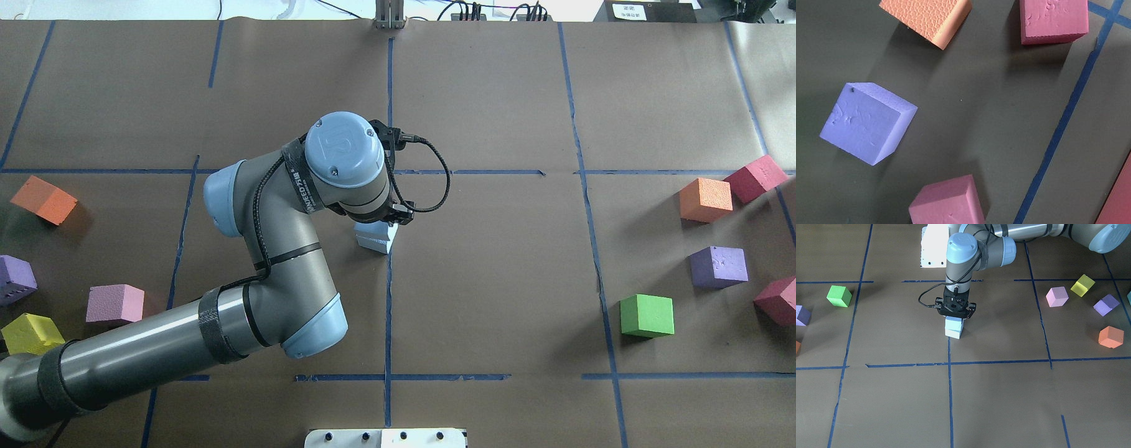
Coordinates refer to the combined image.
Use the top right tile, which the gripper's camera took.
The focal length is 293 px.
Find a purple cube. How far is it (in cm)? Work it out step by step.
Pixel: (865, 123)
Opposite edges: (835, 103), (900, 139)
Size in the image = √((900 - 835)² + (139 - 103)²) = 74 px
Real size ≈ 7.7 cm
Distance from the camera = focal length × real size / size in the image = 293 × 7.7 / 74 = 30.5 cm
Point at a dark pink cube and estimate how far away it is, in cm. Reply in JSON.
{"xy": [1054, 5], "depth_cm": 27.7}
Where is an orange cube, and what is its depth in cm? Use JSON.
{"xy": [926, 0], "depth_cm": 27.5}
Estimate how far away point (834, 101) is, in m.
0.339
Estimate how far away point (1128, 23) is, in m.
0.334
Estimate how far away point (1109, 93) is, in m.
0.338
